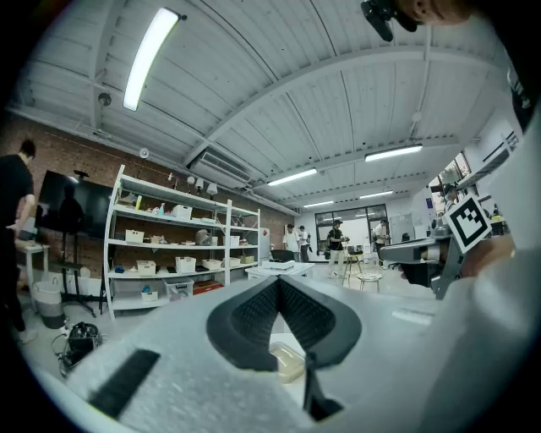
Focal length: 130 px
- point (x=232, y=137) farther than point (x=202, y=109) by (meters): 0.6
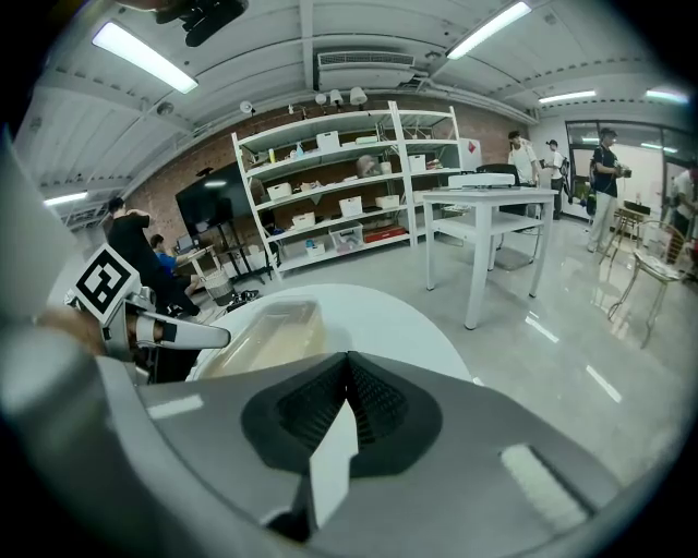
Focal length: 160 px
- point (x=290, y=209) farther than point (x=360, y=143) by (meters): 0.7
